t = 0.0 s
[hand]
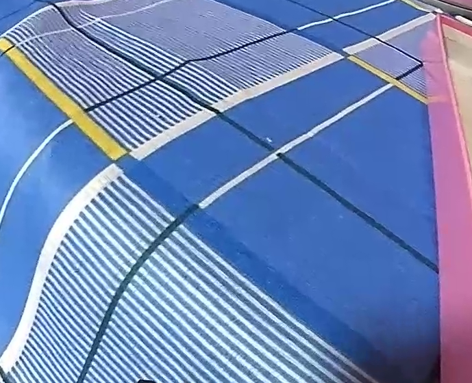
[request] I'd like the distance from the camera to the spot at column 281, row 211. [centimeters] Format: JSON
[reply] {"estimate_cm": 15.1}
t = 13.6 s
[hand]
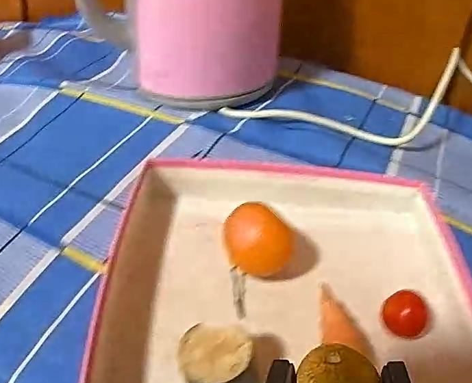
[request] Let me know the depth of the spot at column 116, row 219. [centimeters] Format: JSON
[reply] {"estimate_cm": 27.6}
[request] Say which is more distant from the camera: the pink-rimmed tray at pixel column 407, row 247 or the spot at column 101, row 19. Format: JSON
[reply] {"estimate": "spot at column 101, row 19"}
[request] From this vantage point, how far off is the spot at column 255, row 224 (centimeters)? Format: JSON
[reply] {"estimate_cm": 21.5}
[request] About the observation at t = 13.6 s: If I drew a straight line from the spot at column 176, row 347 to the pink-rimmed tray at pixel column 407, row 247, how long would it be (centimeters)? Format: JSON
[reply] {"estimate_cm": 16.1}
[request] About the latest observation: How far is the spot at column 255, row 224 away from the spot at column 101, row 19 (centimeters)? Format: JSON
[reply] {"estimate_cm": 27.0}
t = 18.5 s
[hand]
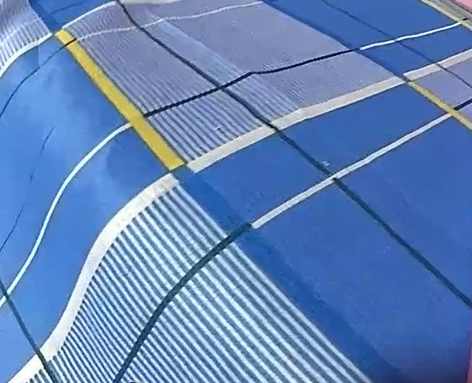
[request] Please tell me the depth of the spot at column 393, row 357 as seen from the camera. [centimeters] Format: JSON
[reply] {"estimate_cm": 11.9}
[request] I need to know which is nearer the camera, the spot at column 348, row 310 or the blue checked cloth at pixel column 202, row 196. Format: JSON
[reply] {"estimate": "spot at column 348, row 310"}
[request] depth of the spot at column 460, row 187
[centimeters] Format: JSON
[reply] {"estimate_cm": 17.8}
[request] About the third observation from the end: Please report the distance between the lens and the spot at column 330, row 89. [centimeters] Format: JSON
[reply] {"estimate_cm": 21.6}
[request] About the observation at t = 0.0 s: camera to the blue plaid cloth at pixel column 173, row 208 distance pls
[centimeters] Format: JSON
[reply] {"estimate_cm": 14.8}
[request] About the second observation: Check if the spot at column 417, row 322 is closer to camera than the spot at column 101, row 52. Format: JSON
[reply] {"estimate": true}
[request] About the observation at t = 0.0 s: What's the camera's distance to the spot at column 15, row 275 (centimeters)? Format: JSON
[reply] {"estimate_cm": 16.1}
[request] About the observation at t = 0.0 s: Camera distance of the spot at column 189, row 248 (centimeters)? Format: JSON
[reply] {"estimate_cm": 13.8}
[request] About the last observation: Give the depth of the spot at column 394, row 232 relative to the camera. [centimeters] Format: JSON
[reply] {"estimate_cm": 15.4}
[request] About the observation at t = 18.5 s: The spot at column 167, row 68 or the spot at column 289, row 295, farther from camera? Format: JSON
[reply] {"estimate": "spot at column 167, row 68"}
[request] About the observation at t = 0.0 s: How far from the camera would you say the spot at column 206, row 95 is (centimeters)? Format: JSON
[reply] {"estimate_cm": 19.9}
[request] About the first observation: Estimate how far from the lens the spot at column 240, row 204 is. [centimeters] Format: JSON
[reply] {"estimate_cm": 15.1}
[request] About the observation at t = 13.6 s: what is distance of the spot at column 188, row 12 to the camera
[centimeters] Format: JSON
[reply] {"estimate_cm": 33.6}
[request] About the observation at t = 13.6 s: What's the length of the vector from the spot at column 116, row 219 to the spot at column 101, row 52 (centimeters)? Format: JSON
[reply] {"estimate_cm": 33.8}
